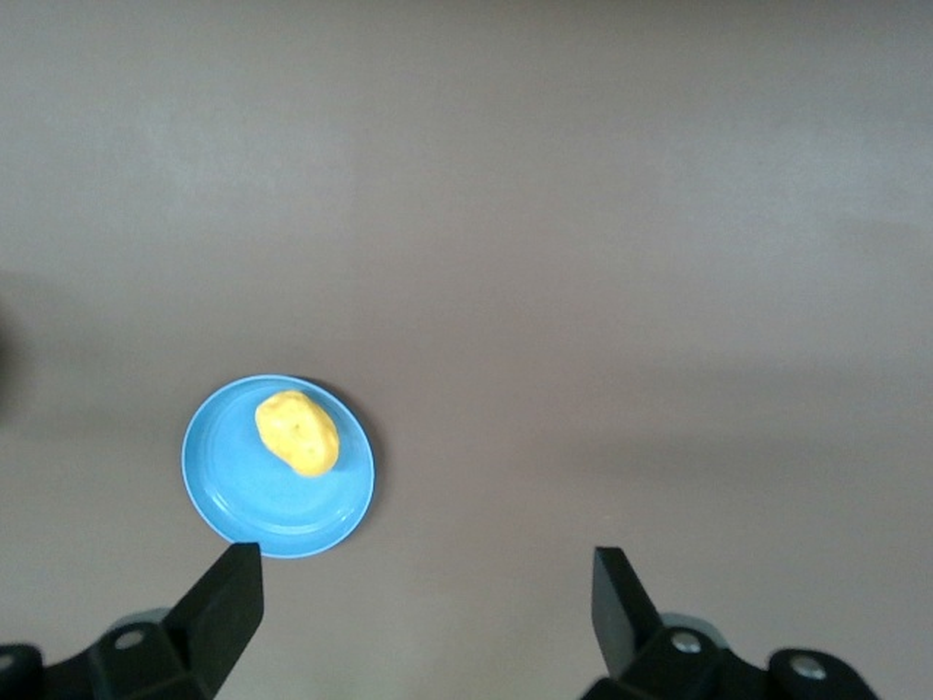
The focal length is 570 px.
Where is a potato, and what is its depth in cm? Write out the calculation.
Location: (296, 435)
Edge pixels: (266, 400), (332, 466)
Apparent span = √((332 − 266)² + (466 − 400)²) = 93 px
Real span ≈ 8.9 cm
Distance = focal length × real span / apparent span = 570 × 8.9 / 93 = 54.5 cm
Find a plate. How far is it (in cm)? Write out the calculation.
Location: (232, 481)
Edge pixels: (181, 466), (373, 466)
Apparent span = 373 − 181 = 192 px
Real span ≈ 19.7 cm
Distance = focal length × real span / apparent span = 570 × 19.7 / 192 = 58.5 cm
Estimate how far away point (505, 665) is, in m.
0.635
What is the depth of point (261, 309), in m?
0.563
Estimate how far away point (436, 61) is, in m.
0.513
